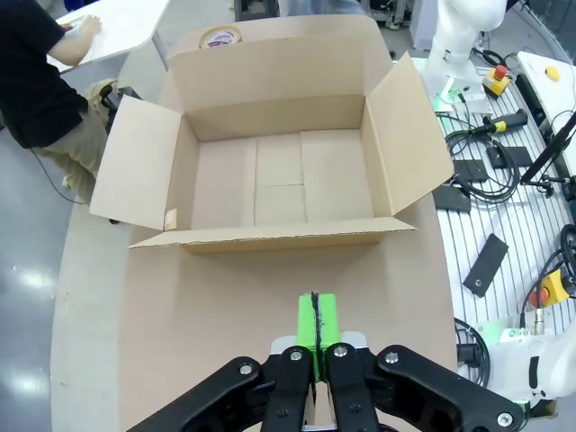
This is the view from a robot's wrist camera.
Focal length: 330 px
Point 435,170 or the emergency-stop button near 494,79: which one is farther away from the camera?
The emergency-stop button near 494,79.
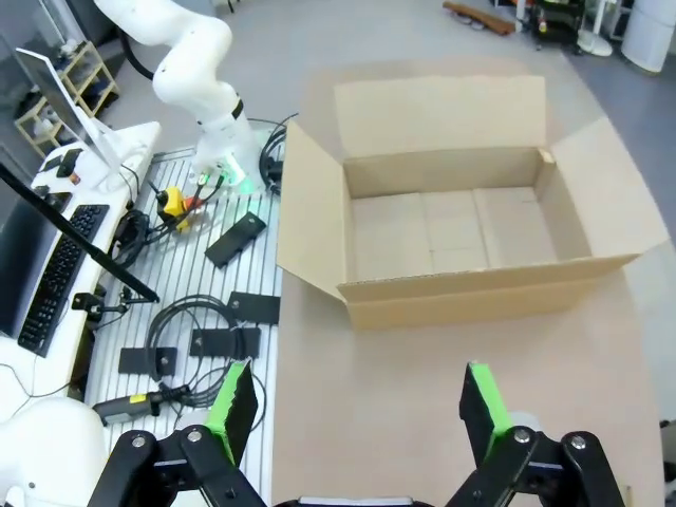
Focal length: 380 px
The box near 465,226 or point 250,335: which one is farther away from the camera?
Point 250,335.
